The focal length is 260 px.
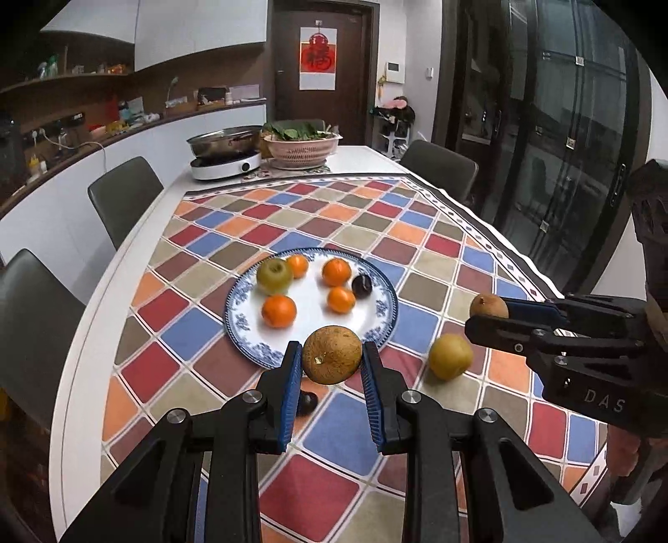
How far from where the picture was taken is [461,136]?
1.616 meters

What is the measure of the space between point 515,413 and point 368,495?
182 millimetres

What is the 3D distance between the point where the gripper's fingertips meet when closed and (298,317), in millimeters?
181

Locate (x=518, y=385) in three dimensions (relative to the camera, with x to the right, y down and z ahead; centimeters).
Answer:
(22.6, 12.2, 23.1)

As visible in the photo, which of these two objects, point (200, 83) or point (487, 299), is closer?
point (487, 299)

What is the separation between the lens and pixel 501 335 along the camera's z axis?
0.114 meters

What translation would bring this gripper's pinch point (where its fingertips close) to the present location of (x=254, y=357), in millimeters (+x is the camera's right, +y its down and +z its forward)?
(-79, 41, 119)

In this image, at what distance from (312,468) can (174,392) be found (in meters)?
0.163

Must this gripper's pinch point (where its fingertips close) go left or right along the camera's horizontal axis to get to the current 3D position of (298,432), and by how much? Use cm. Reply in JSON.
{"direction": "left", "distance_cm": 2.9}

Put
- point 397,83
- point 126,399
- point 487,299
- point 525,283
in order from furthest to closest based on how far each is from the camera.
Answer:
point 397,83
point 525,283
point 126,399
point 487,299

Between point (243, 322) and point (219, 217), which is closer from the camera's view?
point (243, 322)

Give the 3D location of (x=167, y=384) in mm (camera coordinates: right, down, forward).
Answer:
(-181, 111, 226)

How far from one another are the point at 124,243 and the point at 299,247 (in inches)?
16.70

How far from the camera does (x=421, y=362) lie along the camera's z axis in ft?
0.868

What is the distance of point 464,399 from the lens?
0.744ft

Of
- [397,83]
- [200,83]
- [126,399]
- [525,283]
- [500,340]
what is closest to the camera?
[500,340]

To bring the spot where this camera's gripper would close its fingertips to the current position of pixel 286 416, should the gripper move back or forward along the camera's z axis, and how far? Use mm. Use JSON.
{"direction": "back", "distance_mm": 54}

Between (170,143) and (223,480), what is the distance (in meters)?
2.090

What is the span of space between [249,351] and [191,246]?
0.283m

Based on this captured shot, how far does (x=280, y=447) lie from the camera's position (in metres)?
0.066

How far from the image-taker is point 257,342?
26.8 centimetres

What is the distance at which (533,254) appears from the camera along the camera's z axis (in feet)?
3.694

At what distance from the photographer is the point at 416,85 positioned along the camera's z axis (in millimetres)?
1607

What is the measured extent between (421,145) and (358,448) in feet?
3.247

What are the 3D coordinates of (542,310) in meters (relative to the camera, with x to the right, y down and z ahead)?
(0.132, 0.017, 0.120)

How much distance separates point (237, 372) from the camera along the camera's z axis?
24.9 centimetres

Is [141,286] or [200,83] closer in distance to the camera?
[141,286]
